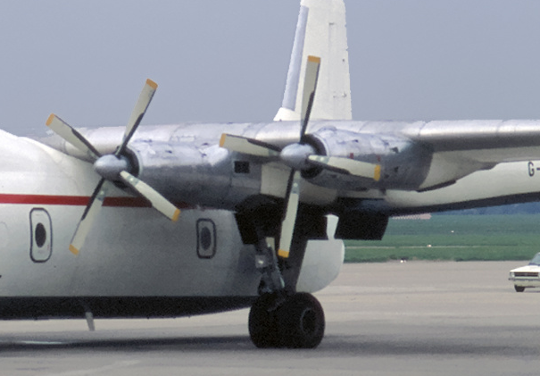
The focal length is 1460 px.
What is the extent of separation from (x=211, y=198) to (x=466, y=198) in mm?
6173

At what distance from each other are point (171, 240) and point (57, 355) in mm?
3682

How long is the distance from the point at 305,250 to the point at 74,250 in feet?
18.1

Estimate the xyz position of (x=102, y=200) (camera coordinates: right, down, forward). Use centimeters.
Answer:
(-290, 22, 2521)

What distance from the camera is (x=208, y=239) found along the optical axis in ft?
90.3

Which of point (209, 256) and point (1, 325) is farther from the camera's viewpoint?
point (1, 325)

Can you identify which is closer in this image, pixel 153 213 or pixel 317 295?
pixel 153 213

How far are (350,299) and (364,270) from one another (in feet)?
86.1

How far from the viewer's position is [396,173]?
2525 cm

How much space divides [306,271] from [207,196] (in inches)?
171

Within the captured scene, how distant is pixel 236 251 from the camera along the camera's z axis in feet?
92.4

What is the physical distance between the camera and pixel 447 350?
2522 centimetres

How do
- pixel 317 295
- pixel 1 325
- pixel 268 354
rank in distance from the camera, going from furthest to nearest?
pixel 317 295, pixel 1 325, pixel 268 354

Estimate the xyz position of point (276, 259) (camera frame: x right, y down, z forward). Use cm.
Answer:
(11, 129, 2646)

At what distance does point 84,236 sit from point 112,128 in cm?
493

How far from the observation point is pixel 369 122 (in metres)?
25.9

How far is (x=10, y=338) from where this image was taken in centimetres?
2940

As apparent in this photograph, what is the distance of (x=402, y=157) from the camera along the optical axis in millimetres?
25263

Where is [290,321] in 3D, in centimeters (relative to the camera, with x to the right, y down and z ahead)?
(36, 234, 2582)

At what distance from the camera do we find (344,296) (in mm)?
46843

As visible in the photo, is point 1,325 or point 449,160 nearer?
point 449,160

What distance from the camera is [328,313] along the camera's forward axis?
38.3 meters

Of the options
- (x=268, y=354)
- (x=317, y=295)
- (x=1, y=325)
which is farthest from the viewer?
(x=317, y=295)
